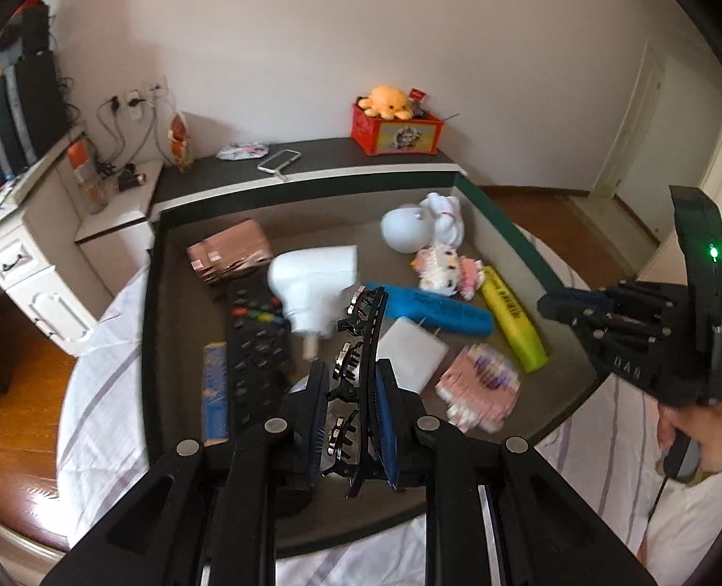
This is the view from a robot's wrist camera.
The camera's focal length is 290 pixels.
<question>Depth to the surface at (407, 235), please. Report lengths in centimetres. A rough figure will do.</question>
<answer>23 cm.</answer>
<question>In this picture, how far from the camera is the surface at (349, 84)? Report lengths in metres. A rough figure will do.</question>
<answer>0.95 m.</answer>
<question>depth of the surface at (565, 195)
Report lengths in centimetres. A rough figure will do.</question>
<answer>211 cm.</answer>
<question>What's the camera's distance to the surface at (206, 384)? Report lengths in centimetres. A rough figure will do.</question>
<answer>15 cm.</answer>
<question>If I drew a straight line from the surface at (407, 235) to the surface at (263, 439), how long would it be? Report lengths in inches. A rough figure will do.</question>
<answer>8 in.</answer>
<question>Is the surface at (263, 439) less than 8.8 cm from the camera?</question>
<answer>Yep.</answer>
